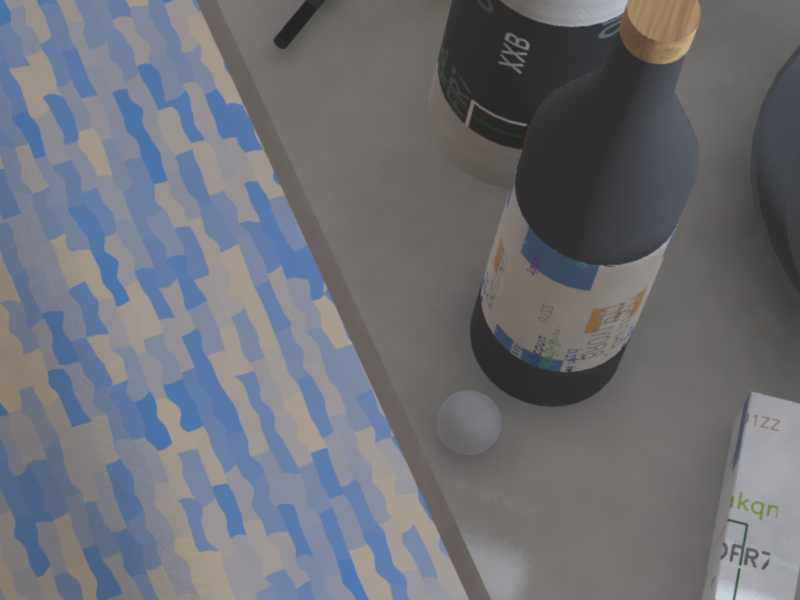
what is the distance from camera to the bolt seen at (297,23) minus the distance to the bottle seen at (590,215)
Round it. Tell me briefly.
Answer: Something like 24 cm.
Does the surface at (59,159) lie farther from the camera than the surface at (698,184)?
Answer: Yes.
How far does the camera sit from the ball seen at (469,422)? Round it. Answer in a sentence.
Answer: It's roughly 143 cm from the lens.
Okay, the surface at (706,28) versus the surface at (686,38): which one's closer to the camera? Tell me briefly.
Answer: Closer: the surface at (686,38)
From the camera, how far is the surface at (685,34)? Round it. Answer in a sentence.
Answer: The surface at (685,34) sits about 122 cm away.
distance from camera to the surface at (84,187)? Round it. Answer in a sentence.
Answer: I'd say 238 cm.
